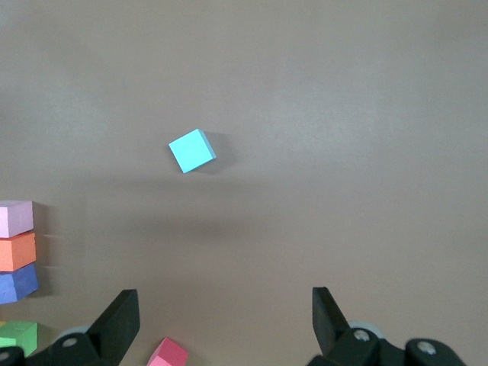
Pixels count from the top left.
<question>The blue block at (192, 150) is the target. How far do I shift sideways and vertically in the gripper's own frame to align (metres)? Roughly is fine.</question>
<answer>0.08 metres left, 0.08 metres up</answer>
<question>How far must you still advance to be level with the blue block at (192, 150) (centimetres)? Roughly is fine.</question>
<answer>37 centimetres</answer>
